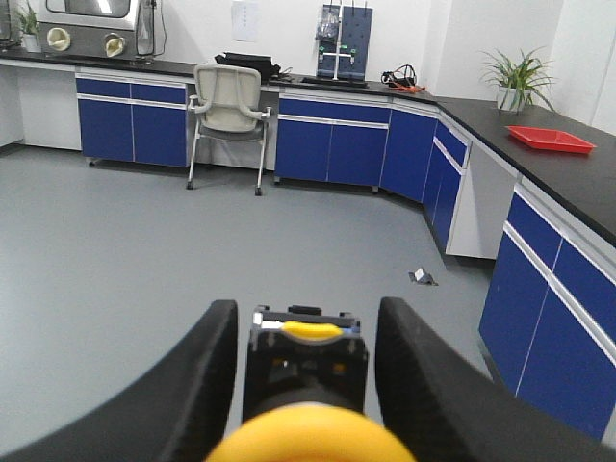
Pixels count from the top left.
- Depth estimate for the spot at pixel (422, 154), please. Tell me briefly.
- The spot at pixel (422, 154) sits 321cm from the camera.
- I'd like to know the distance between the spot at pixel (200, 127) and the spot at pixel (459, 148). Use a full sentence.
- The actual distance between the spot at pixel (200, 127) and the spot at pixel (459, 148) is close to 180cm.
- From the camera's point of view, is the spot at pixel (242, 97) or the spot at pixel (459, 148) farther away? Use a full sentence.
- From the camera's viewpoint, the farther of the spot at pixel (459, 148) and the spot at pixel (242, 97) is the spot at pixel (242, 97).
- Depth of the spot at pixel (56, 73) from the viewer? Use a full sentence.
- In this image, the depth of the spot at pixel (56, 73) is roughly 366cm.
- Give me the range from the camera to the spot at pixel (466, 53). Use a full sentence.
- The spot at pixel (466, 53) has a depth from the camera of 320cm.
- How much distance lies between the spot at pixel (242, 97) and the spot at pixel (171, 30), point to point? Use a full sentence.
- distance from the spot at pixel (242, 97) to the spot at pixel (171, 30) is roughly 129cm
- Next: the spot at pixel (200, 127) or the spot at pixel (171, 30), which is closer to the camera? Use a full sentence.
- From the camera's viewpoint, the closer of the spot at pixel (200, 127) and the spot at pixel (171, 30) is the spot at pixel (200, 127).
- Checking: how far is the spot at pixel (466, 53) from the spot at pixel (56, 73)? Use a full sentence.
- From the spot at pixel (466, 53) to the spot at pixel (56, 73) it is 301cm.
